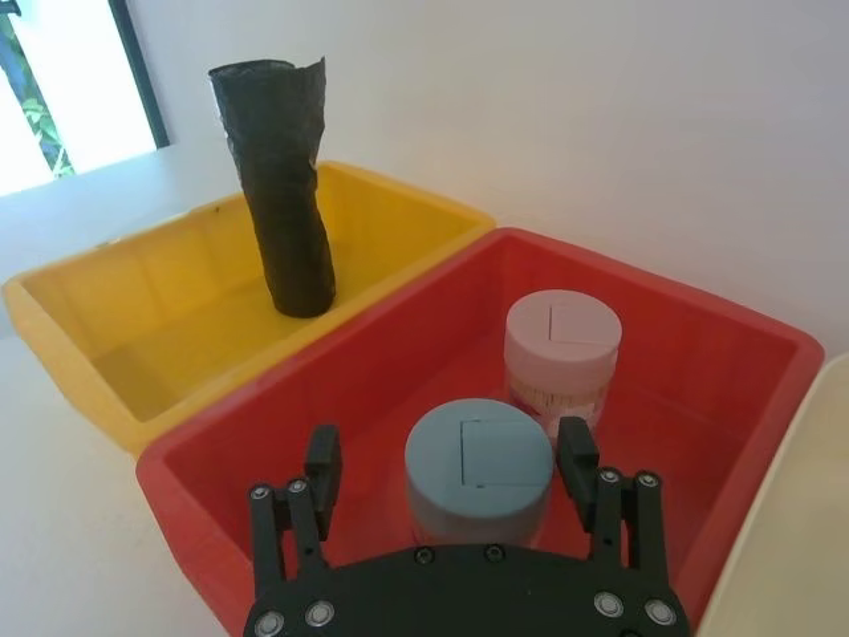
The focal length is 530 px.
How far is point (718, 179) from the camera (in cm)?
30.4
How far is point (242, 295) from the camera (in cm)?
39.3
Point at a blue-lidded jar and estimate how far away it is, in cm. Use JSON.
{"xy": [478, 465], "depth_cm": 17.1}
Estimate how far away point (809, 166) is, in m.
0.271
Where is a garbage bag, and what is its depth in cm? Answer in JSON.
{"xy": [281, 185], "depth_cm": 30.6}
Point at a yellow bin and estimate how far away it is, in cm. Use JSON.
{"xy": [146, 332], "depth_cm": 35.9}
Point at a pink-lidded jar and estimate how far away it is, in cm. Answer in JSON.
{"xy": [563, 348], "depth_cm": 21.7}
